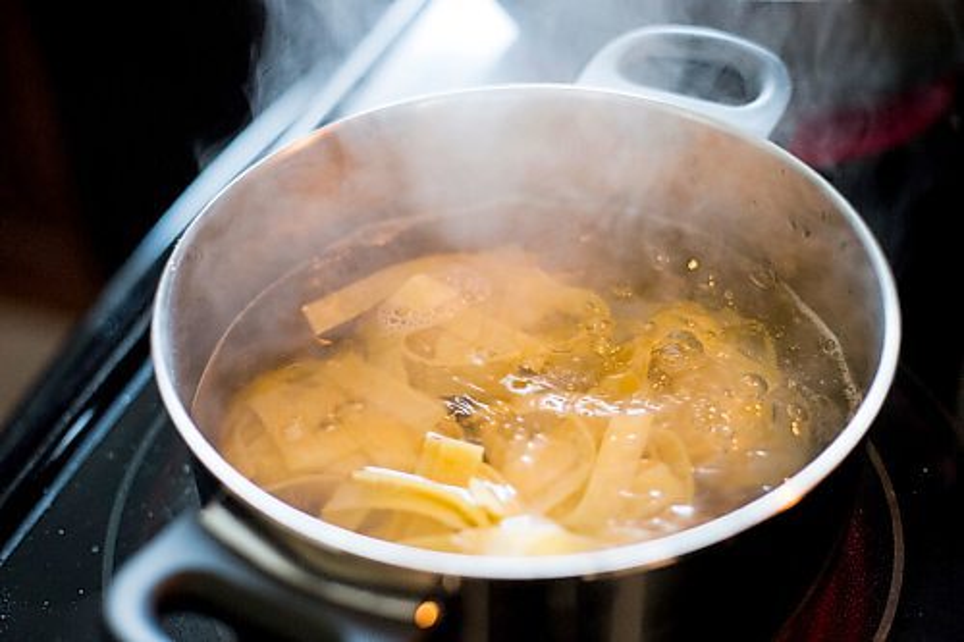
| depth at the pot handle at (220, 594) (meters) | 0.43 |
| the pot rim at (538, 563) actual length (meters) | 0.17 |
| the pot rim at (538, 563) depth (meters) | 0.42 |
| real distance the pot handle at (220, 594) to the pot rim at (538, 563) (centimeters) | 8 |
